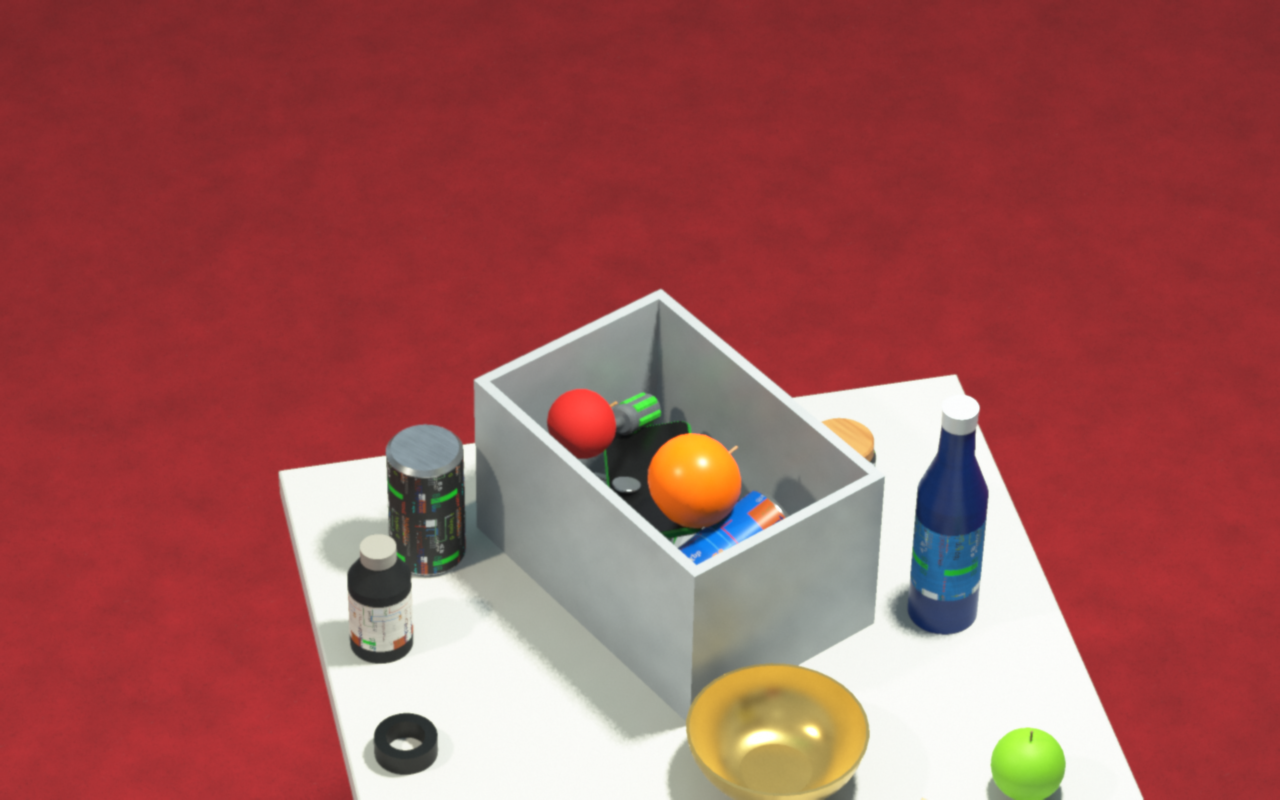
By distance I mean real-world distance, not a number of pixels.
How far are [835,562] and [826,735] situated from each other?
144 mm

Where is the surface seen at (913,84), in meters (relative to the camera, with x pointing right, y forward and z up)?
(0.342, 5.009, 0.395)

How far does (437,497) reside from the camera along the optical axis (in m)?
3.38

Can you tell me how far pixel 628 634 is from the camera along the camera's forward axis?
3337 mm

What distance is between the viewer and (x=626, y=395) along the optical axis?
350.7cm

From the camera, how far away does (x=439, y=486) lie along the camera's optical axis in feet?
11.07

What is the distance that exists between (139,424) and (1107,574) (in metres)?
1.09

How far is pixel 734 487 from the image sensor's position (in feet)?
10.84

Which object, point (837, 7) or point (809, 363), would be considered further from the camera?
point (837, 7)

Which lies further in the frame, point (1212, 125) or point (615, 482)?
point (1212, 125)

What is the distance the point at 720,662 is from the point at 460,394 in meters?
1.31

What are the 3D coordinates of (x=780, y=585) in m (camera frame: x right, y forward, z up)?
(0.115, 3.285, -0.152)

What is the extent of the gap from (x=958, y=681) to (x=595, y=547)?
32.6 cm

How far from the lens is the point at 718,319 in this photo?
466.1 centimetres

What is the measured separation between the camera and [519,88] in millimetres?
4991

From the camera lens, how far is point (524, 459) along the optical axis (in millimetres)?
3362

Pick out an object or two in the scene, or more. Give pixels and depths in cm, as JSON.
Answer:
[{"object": "coin", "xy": [626, 484], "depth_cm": 339.6}, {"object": "can", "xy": [426, 498], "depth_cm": 337.9}]

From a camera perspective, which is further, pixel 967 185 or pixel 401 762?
pixel 967 185
